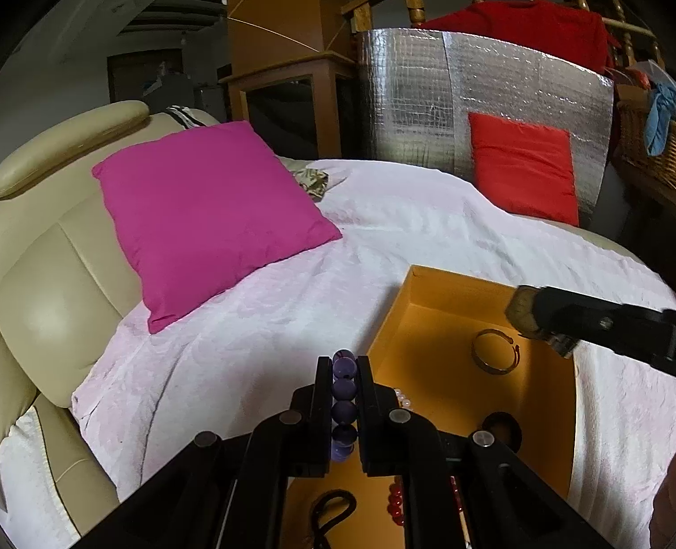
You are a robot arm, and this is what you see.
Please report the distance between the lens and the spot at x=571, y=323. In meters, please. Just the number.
0.083
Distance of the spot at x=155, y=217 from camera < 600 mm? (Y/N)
Y
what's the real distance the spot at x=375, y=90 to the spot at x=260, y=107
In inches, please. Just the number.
17.2
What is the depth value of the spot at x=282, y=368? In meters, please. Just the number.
0.288
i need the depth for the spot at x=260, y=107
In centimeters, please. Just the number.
85.4
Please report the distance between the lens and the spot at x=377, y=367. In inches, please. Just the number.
10.4
